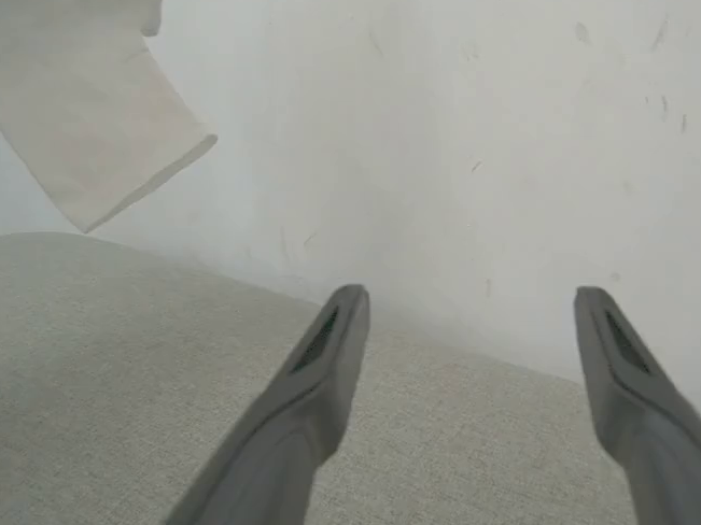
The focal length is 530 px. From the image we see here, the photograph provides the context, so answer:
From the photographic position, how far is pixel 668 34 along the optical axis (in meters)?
0.370

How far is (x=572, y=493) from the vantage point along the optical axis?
28.0 centimetres

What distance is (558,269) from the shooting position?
0.498 m

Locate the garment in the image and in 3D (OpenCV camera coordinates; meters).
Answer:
[56, 62], at (-0.174, -0.121, 0.354)

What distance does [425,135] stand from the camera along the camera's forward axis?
0.524 metres

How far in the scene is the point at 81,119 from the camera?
36.2cm

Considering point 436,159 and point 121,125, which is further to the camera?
point 436,159

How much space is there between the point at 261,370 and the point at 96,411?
9.6 centimetres

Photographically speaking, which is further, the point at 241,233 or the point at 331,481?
the point at 241,233

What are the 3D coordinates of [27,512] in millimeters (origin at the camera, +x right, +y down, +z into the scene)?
(-145, 114, 282)

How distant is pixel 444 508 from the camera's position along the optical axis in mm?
273

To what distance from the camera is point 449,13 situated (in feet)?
1.528

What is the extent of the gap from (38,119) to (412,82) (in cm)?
30.2

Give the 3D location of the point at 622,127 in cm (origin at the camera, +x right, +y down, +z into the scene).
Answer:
(23.1, -11.6, 41.5)

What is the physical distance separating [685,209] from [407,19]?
309 millimetres

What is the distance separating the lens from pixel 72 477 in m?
0.302

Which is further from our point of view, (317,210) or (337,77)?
(317,210)

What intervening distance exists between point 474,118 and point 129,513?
394 mm
